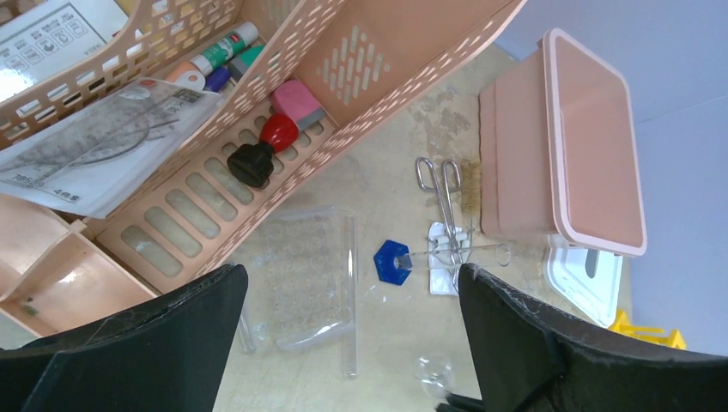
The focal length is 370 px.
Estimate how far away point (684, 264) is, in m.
0.722
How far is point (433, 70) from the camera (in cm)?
24.5
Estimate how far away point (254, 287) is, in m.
0.366
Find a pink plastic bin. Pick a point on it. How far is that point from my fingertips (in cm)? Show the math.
Where the fingertips would meet: pixel (350, 271), depth: about 14.8 cm
Pink plastic bin: pixel (562, 192), depth: about 43.0 cm
Ahead = object depth - fingertip depth = 43.0 - 14.8 = 28.2 cm
Right of the fingertips: about 23.4 cm
Down from the fingertips: about -4.5 cm
Straight-line distance = sqrt(ahead^2 + right^2 + down^2) = sqrt(28.2^2 + 23.4^2 + (-4.5)^2) = 36.9 cm
